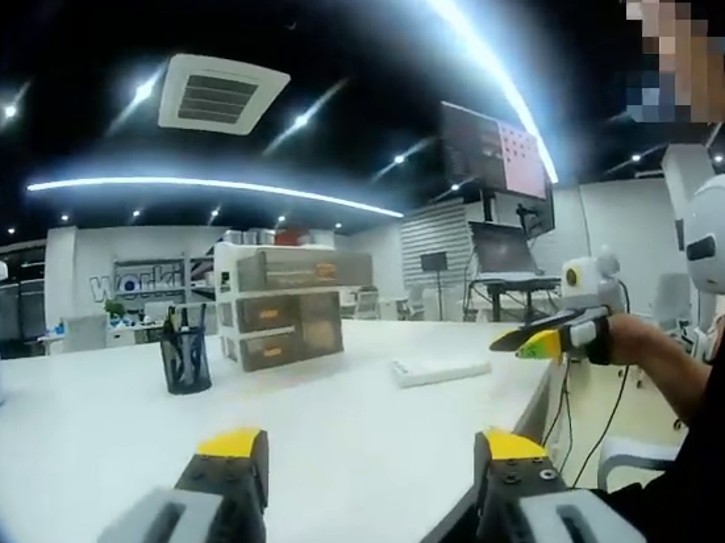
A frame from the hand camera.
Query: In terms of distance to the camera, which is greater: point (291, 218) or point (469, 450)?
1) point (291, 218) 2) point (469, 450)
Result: 1
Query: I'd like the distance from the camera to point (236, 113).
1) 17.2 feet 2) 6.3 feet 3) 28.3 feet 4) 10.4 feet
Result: 2
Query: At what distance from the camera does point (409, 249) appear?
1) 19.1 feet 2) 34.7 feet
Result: 1
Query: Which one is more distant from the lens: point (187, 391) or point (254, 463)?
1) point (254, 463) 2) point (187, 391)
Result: 2
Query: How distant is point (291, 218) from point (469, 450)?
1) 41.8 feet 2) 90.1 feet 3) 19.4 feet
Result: 3
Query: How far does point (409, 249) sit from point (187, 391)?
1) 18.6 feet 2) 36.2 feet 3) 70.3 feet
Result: 1
